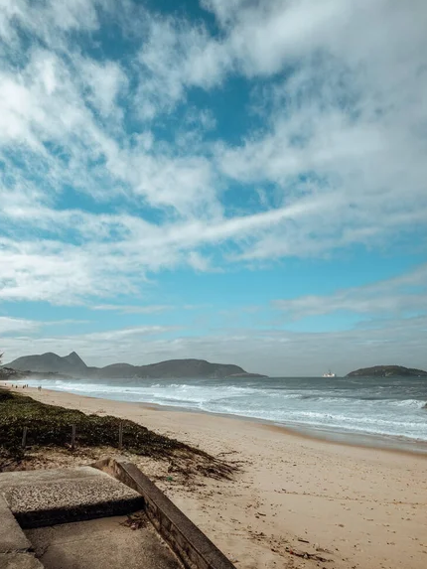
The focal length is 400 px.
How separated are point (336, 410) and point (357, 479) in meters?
21.8

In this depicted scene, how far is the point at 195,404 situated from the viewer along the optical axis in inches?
1500

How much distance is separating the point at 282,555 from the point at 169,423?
16.2m

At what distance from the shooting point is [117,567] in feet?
11.3

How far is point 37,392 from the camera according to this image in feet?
143

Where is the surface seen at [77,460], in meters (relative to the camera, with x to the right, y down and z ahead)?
(-2.97, 3.87, 8.69)

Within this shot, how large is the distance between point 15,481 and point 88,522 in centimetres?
161

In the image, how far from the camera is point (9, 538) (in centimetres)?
340

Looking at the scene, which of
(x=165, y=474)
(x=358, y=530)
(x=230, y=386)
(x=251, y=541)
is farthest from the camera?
(x=230, y=386)

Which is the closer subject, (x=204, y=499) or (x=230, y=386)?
(x=204, y=499)

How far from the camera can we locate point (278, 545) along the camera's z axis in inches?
222

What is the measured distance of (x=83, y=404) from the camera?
31.5m

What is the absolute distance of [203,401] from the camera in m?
41.6

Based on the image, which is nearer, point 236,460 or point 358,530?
point 358,530

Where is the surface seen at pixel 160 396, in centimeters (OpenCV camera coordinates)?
(-668, 1424, 4994)

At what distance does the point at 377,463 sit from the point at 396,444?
184 inches

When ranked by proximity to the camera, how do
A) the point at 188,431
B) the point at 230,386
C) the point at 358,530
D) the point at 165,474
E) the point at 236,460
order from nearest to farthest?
the point at 358,530
the point at 165,474
the point at 236,460
the point at 188,431
the point at 230,386

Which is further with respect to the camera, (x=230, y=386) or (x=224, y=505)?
(x=230, y=386)

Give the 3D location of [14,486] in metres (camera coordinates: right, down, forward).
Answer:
(-2.48, 2.53, 4.95)

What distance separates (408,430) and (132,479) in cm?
2040

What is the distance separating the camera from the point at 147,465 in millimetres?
9210

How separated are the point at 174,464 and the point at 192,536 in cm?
628

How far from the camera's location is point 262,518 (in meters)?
6.88
